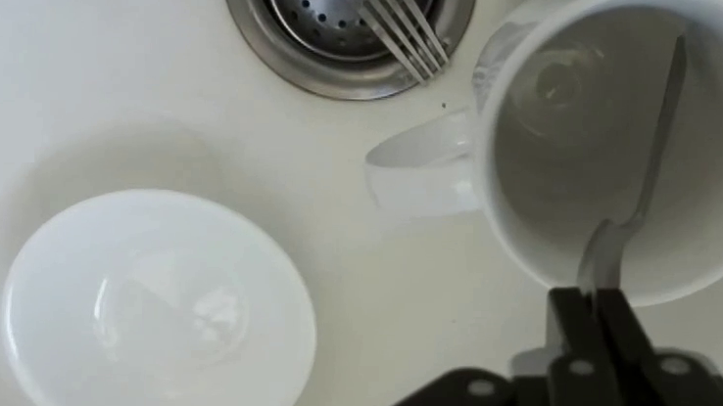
Operator: Compute the depth of the point at [418, 295] in camera coordinates.
A. 17.8 cm
B. 37.4 cm
Robot: B.
Operator: How far does the camera sit from the point at [176, 18]?
A. 71.8 cm
B. 34.7 cm
Robot: B.
Operator: How far is the point at [57, 225] from where the picture was taken?
A. 35.4 cm
B. 16.7 cm
Robot: A.
Operator: Give the 3D distance separating the point at [158, 200] and the point at [176, 18].
A. 4.9 cm
B. 2.9 cm
C. 8.4 cm
D. 1.7 cm
Robot: C.
Operator: What's the distance from my viewpoint to the point at [158, 200]?
A. 74.2 cm
B. 157.6 cm
C. 16.5 cm
D. 34.9 cm
Robot: D.
Operator: How far into the scene is the point at [26, 279], counting from the camera?
A. 20.6 cm
B. 11.9 cm
C. 35.7 cm
Robot: C.
Operator: Camera-to-point at [190, 197] range?
A. 14.3 cm
B. 34.7 cm
C. 22.3 cm
Robot: B.
Operator: camera to the point at [393, 70] distance pls
A. 12.1 cm
B. 20.5 cm
C. 7.1 cm
D. 34.9 cm
Robot: D.
